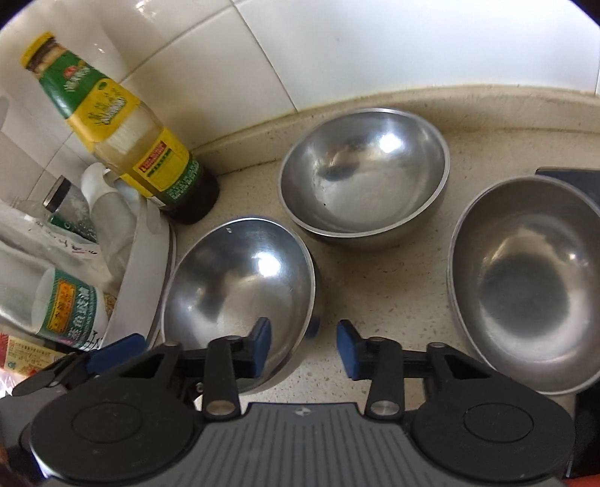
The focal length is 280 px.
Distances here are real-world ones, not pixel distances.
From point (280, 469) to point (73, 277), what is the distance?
0.24m

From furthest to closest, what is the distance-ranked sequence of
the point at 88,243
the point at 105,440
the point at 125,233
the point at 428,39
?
the point at 88,243 > the point at 125,233 > the point at 428,39 > the point at 105,440

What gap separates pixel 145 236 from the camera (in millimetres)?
240

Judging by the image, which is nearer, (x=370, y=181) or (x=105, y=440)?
(x=105, y=440)

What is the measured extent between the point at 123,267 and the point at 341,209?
20.0cm

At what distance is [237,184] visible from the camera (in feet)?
0.97

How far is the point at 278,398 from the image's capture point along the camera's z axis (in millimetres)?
177

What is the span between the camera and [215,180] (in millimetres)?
295

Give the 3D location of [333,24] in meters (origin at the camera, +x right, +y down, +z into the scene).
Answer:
(0.024, -0.182, 0.157)

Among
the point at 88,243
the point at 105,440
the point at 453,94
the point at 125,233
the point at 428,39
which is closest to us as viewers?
the point at 105,440

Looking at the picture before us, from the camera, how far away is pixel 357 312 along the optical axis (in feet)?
0.60

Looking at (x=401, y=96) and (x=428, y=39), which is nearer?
(x=428, y=39)

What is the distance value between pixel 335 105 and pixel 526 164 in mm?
183

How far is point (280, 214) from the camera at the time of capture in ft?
0.82

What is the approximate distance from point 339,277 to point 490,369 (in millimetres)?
140

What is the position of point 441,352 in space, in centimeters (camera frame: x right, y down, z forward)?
(4.6, 3.1, 8.1)

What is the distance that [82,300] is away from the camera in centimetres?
17.5

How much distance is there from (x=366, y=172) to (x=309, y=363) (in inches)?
5.65

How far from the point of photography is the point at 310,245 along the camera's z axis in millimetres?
222

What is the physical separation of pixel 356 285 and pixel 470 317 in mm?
92

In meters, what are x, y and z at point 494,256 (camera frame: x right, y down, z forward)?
(0.105, -0.002, 0.126)

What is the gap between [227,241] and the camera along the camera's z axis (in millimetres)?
179

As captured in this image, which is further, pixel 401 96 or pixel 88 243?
pixel 88 243
